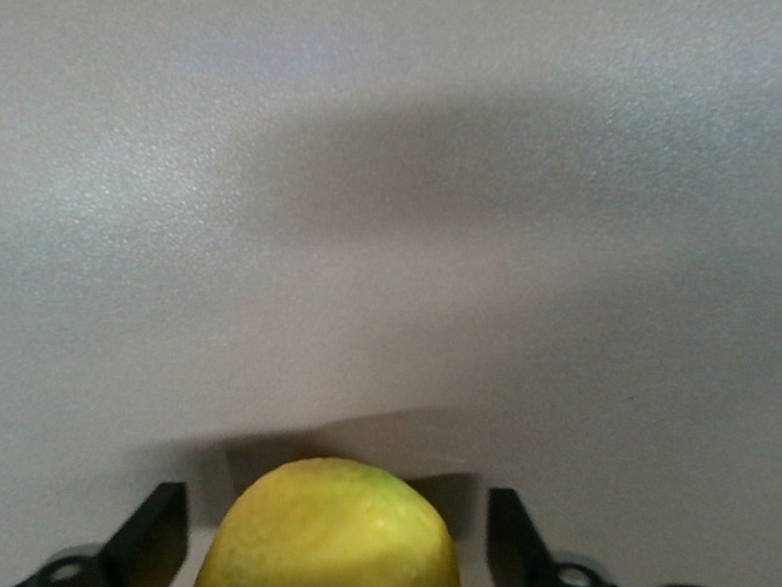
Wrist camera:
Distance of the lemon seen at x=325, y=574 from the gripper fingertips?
Looks like 2.5 inches.

